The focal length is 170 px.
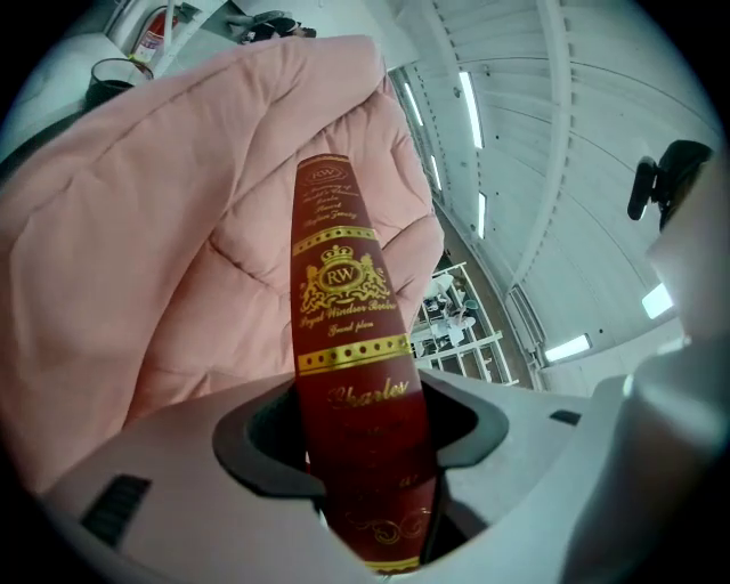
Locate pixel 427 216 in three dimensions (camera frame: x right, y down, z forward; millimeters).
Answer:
(172, -202, 434)

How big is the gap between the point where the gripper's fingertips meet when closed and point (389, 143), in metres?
0.420

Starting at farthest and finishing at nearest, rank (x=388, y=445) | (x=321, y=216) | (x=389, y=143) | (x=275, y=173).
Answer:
(x=389, y=143)
(x=275, y=173)
(x=321, y=216)
(x=388, y=445)

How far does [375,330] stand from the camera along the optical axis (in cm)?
8.6

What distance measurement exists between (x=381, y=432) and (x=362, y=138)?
415 millimetres

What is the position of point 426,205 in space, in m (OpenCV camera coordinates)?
(0.169, -0.231, 0.429)

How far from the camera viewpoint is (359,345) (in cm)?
8.3

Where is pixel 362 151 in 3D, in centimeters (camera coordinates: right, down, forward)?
(-0.4, -27.5, 28.6)

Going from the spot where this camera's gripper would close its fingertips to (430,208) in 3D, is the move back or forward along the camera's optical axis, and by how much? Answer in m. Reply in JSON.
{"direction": "forward", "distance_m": 0.331}

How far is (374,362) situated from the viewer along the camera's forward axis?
0.263ft

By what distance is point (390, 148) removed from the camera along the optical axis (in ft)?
1.029

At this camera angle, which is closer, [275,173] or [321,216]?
[321,216]

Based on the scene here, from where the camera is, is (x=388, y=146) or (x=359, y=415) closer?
(x=359, y=415)

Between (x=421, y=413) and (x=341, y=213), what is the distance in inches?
4.92

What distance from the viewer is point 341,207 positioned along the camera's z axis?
4.22 inches

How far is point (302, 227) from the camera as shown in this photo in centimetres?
10.6

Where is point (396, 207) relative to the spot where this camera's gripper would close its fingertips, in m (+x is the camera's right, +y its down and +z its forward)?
(0.071, -0.256, 0.283)

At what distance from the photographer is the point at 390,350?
0.084 metres

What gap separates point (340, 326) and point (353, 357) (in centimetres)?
1.7

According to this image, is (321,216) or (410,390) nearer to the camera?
(410,390)

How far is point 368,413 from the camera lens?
7.2cm

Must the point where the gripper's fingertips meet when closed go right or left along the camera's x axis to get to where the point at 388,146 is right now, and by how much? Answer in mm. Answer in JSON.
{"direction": "right", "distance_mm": 44}

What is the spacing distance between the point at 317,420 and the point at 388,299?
0.075 meters

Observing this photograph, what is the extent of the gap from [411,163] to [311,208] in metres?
0.376

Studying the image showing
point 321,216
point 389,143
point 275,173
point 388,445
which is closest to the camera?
point 388,445

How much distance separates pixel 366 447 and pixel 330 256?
0.335ft

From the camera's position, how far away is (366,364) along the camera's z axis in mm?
80
